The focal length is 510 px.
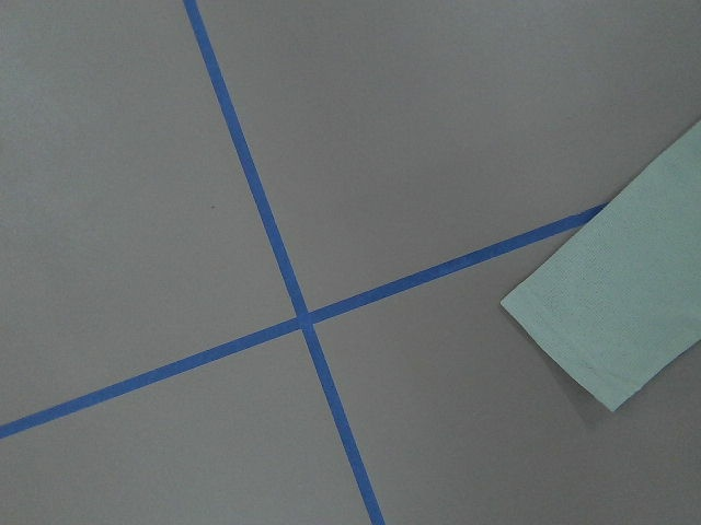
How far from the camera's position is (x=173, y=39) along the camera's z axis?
1.391 ft

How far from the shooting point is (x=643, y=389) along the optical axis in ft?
1.32

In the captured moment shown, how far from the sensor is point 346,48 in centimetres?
41.9

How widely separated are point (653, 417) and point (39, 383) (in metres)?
0.49

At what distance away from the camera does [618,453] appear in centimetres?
40.0

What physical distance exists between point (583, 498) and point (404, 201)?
274 millimetres

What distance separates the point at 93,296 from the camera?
418 millimetres

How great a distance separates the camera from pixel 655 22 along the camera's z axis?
0.41m

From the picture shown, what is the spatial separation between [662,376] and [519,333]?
0.12 meters

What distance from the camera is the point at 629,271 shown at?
0.40m

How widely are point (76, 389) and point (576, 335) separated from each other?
40.5cm

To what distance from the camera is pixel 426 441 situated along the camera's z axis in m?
0.41

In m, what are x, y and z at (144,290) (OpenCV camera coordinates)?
(-0.169, 0.020, 0.417)

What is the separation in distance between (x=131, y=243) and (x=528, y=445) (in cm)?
35.9

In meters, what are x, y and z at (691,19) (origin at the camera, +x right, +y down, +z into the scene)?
(0.278, -0.201, 0.412)

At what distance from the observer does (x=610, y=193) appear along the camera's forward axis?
1.341 feet

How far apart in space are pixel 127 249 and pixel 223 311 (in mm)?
95

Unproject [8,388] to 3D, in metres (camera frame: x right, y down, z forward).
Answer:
(-0.282, 0.102, 0.417)
